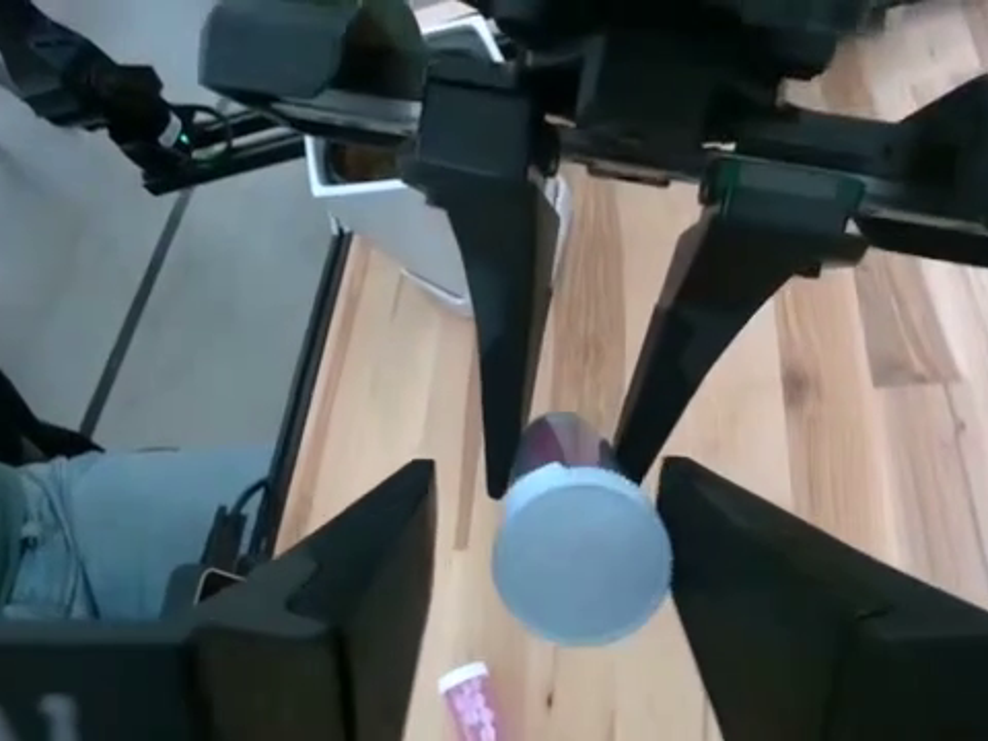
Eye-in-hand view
gripper opening for the white cap at (581, 558) ... 26 mm.
